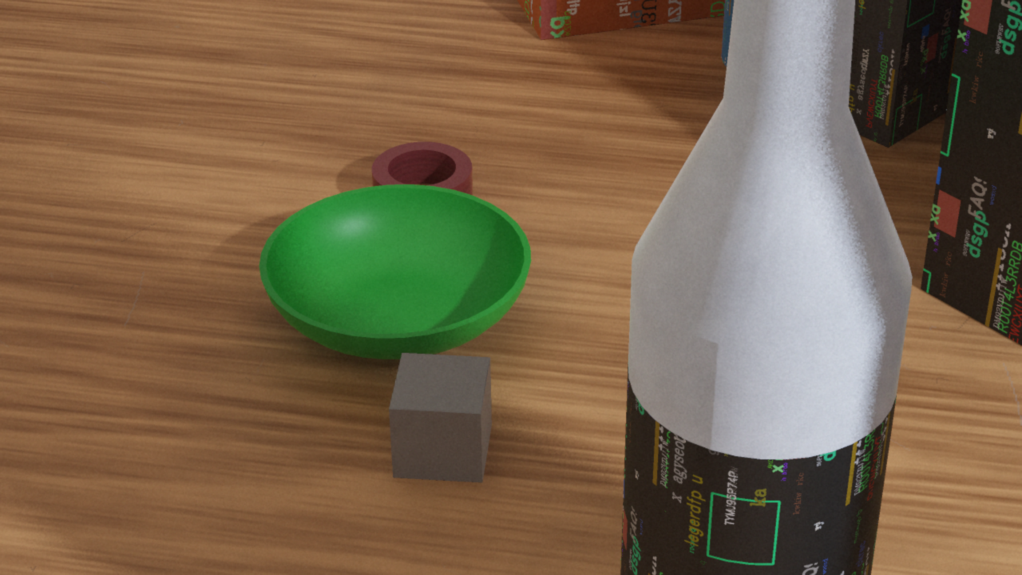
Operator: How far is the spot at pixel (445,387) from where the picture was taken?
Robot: roughly 0.709 meters
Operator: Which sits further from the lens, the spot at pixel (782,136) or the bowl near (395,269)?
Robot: the bowl near (395,269)
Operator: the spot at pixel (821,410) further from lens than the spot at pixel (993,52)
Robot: no
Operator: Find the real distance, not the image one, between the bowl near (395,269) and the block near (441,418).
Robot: roughly 0.143 meters
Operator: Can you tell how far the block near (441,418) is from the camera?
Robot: roughly 0.699 meters
